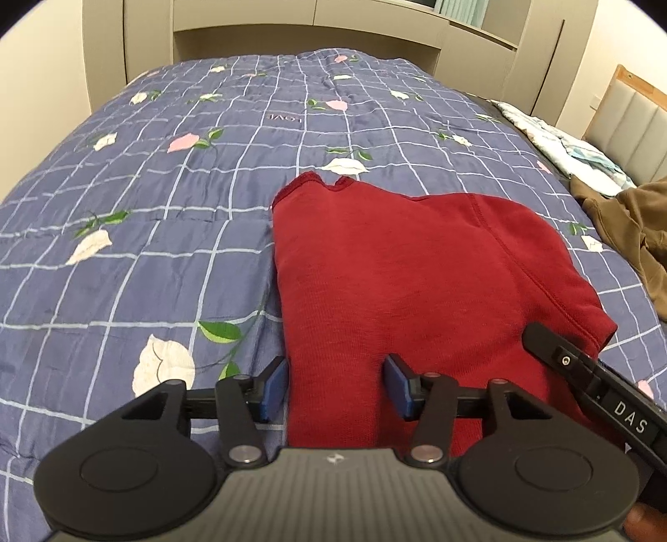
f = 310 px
> Point to a big blue blanket, then give the depth in m.
<175, 234>, 0.24 metres
> From the camera's point of view, which is nearer: point <539, 247> or point <149, 160>?
Point <539, 247>.
> Figure out whether point <383, 42> or point <135, 249> is nearer the camera.
Point <135, 249>.
